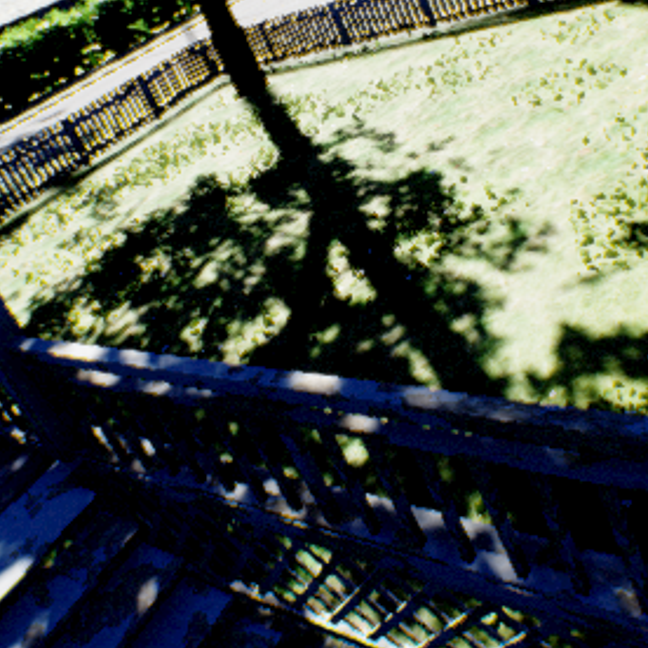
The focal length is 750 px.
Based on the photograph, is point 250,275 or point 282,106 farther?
point 282,106

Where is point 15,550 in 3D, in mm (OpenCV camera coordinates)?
(-1884, 1311, 5129)

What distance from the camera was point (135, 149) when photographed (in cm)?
1785

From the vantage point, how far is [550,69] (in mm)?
11071

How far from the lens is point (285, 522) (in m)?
4.36

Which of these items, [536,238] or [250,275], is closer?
[536,238]

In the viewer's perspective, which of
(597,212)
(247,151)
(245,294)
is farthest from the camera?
(247,151)

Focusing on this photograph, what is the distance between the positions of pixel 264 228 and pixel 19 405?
5564 mm

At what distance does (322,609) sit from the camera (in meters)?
5.25

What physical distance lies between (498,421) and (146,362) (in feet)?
6.91

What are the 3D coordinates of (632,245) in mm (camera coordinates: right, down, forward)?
(2807, -737, 6728)

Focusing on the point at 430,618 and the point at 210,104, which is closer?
the point at 430,618

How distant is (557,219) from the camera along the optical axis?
7.66 meters

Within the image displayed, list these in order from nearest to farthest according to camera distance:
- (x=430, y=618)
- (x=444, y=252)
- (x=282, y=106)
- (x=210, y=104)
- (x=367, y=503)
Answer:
(x=367, y=503) → (x=430, y=618) → (x=444, y=252) → (x=282, y=106) → (x=210, y=104)

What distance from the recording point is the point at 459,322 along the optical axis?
6.98 m

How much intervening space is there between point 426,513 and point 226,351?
465cm

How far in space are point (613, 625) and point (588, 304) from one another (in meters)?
3.66

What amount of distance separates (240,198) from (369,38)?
748 cm

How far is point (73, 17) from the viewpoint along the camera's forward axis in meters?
34.2

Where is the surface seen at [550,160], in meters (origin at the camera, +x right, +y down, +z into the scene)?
(2.73, -1.98, 8.75)

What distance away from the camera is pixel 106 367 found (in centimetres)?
448

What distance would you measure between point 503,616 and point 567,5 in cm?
1297

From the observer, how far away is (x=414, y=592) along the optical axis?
4154 mm
